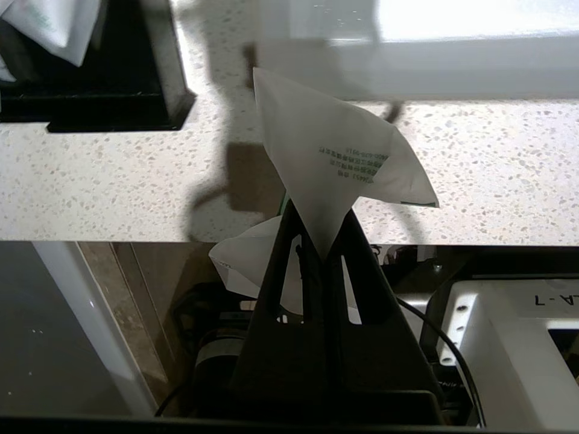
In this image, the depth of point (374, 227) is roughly 334mm.
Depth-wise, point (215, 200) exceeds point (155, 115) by 84mm.
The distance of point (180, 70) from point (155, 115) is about 40mm.
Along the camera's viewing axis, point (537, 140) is 285mm out.
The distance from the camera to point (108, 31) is 232mm.
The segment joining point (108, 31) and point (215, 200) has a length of 144mm.
